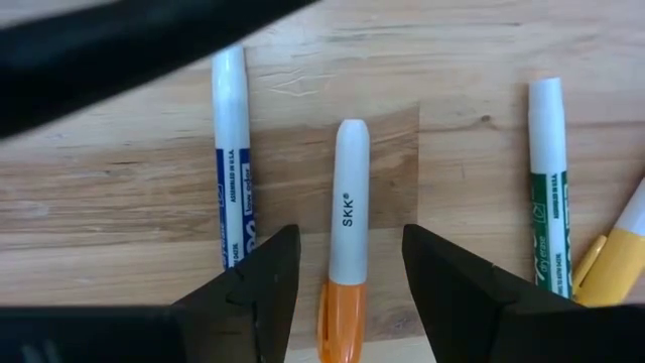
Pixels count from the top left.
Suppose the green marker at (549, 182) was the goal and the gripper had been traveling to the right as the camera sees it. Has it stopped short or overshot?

stopped short

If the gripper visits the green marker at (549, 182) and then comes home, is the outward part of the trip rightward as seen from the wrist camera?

yes

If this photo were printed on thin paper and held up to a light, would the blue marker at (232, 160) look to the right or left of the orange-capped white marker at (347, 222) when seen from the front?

left

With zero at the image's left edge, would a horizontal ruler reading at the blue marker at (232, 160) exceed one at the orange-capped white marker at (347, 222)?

no

